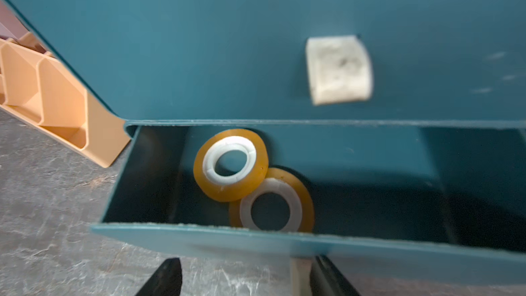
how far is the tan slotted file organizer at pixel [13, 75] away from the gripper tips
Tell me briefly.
38.2 centimetres in a straight line.

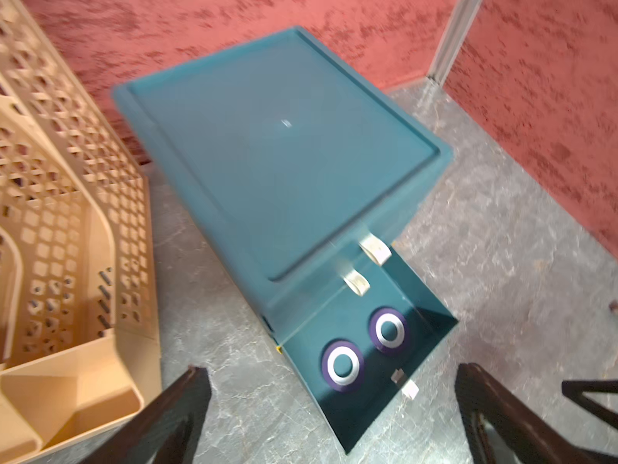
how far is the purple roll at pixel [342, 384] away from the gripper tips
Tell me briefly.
26.0 centimetres in a straight line.

